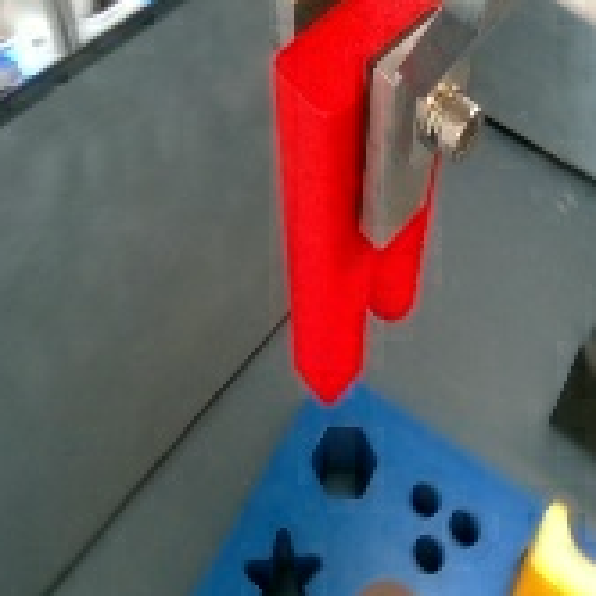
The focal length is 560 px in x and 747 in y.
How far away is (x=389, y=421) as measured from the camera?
0.382m

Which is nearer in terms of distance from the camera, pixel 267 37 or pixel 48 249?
pixel 48 249

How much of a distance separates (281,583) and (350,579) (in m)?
0.043

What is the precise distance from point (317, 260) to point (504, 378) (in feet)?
1.153

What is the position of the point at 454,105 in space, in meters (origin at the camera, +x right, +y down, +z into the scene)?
(0.030, -0.028, 0.106)

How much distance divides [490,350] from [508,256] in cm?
8.8

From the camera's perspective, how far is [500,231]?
0.537 metres

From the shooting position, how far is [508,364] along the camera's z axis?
0.461m

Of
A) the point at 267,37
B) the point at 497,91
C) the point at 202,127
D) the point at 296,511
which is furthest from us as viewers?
the point at 497,91

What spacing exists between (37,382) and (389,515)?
241 mm

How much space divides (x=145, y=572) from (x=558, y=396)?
0.311 metres

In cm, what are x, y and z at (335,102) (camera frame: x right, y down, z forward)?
(0.8, -3.1, 12.0)

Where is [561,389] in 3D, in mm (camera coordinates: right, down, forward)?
(194, 50, 406)

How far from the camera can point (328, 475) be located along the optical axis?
0.412m

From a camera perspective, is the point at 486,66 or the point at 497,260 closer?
the point at 497,260

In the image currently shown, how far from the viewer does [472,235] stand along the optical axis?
1.762 ft

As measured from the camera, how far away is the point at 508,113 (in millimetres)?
602

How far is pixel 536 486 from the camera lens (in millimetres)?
407

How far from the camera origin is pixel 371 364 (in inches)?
18.40

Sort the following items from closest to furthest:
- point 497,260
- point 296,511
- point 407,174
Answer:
point 407,174 < point 296,511 < point 497,260

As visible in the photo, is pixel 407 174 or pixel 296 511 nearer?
pixel 407 174

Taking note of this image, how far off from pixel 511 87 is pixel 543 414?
29.4cm

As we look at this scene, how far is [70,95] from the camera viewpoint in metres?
0.402
